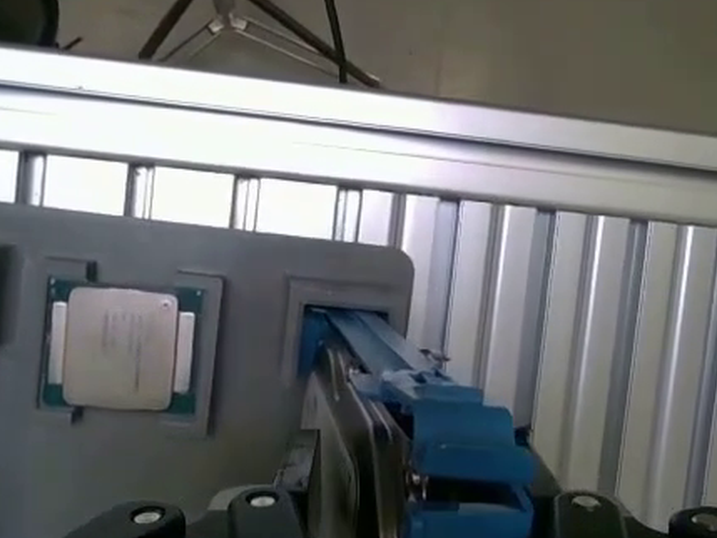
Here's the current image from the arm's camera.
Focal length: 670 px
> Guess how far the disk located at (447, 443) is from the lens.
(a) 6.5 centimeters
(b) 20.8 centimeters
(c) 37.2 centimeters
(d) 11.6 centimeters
(d)
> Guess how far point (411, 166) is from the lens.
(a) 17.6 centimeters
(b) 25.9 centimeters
(b)
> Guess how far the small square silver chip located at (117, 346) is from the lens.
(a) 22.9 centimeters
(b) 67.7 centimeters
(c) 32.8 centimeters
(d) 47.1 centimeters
(a)
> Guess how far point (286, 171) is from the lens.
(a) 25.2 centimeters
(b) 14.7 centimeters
(a)
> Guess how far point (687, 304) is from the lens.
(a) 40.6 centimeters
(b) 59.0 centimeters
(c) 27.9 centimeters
(c)
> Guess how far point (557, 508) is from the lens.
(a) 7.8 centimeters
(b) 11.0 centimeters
(b)
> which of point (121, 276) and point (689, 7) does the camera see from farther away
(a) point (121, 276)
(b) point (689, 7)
(b)
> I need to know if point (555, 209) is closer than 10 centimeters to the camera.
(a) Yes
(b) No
(b)
